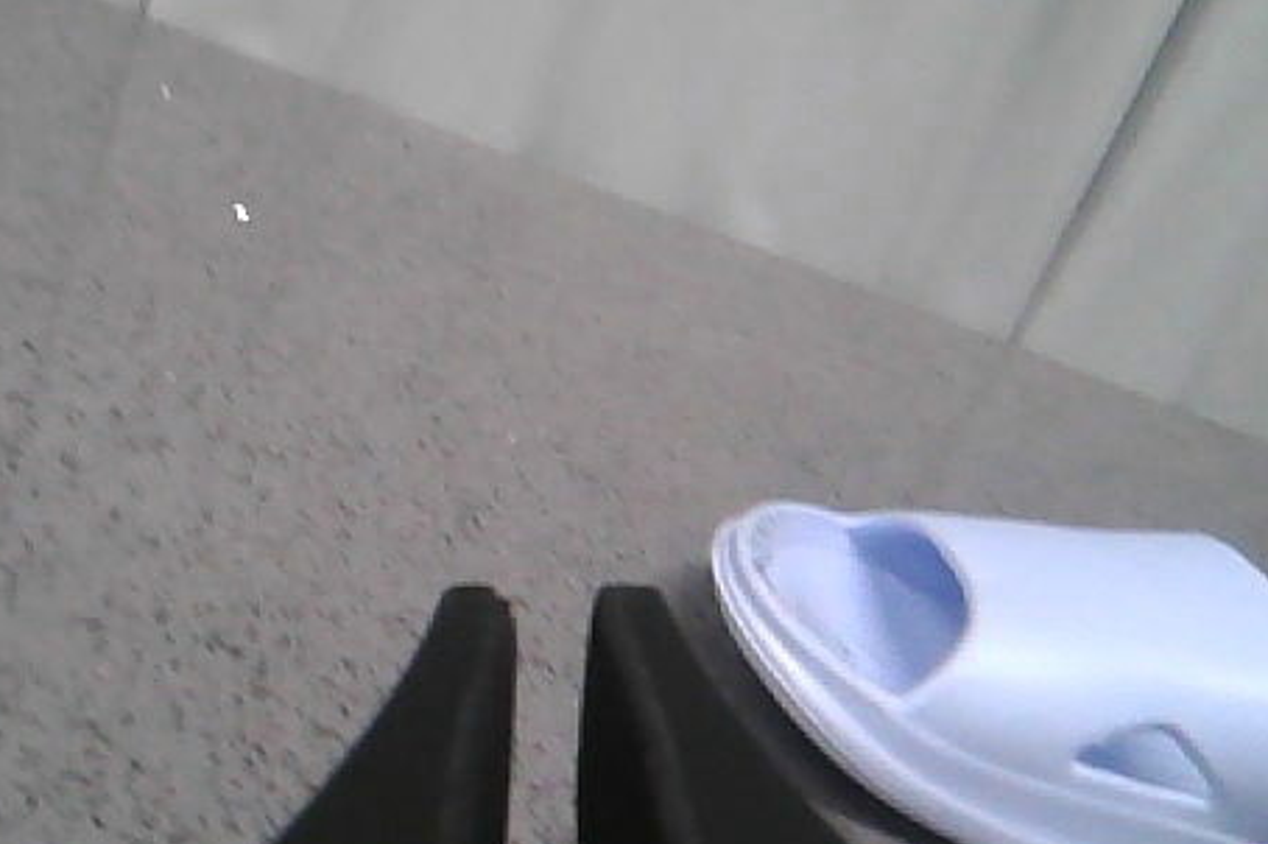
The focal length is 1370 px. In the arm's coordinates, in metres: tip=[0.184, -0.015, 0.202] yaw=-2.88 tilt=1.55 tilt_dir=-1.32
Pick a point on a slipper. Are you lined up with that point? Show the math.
Slipper: at (1115, 716)
Going straight down, the gripper lands: below the image
Gap right in the image ≈ 0.144 m
Gap up in the image ≈ 0.128 m
Image right, in the arm's axes = (cos(yaw), sin(yaw)) = (cos(-2.88), sin(-2.88)) = (-0.966, -0.259)
Image up, in the arm's axes = (-sin(yaw), cos(yaw)) = (0.259, -0.966)
Move = gap right * image right + gap up * image up = 0.144 * (-0.966, -0.259) + 0.128 * (0.259, -0.966) = (-0.106, -0.161) m
Goal = tip + move = (0.184, -0.015) + (-0.106, -0.161) = (0.078, -0.176) m
Distance to move = sqrt((-0.106)^2 + (-0.161)^2) = 0.193 m
Lined up (within 0.02 m)? 0.193 >= 0.02, so no
